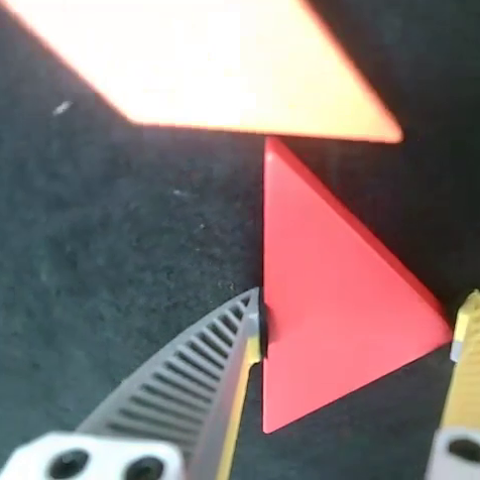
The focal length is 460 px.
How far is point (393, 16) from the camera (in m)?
0.073
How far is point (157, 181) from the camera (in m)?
0.093
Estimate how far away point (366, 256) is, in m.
0.096
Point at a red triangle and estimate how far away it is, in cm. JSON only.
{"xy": [329, 302], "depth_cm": 10.4}
